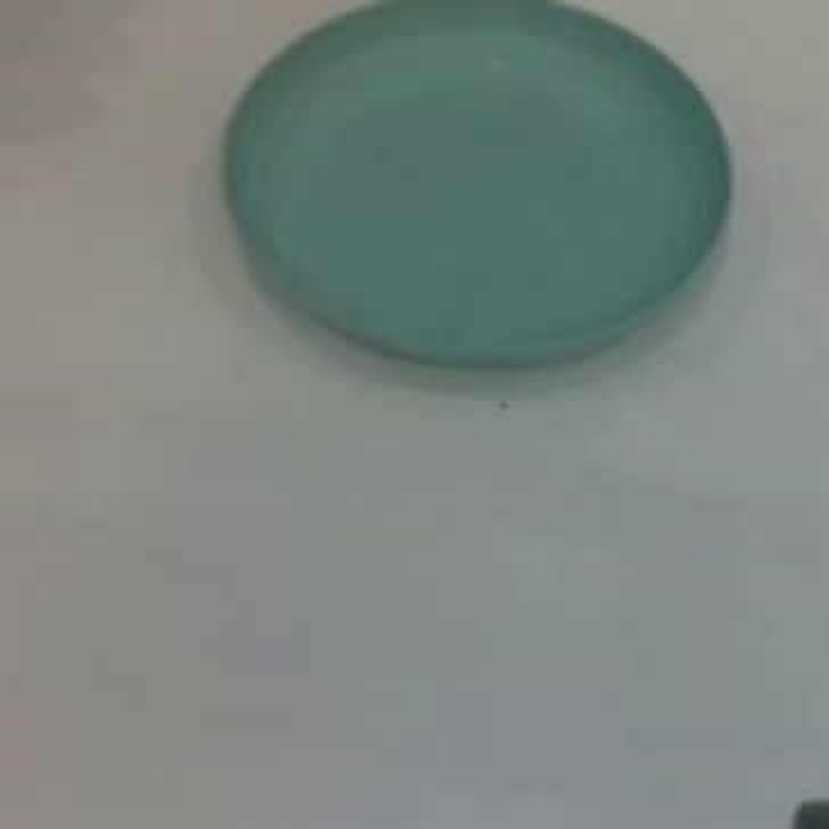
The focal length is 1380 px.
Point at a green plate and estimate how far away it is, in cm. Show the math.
Location: (479, 183)
Edge pixels: (226, 183), (729, 183)
Size in pixels = 729 - 226 = 503 px
Physical size ≈ 20.3 cm
Distance = focal length * physical size / size in pixels = 1380 * 20.3 / 503 = 55.7 cm
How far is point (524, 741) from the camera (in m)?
0.459
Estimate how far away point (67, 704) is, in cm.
45.4
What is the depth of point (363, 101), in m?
0.591
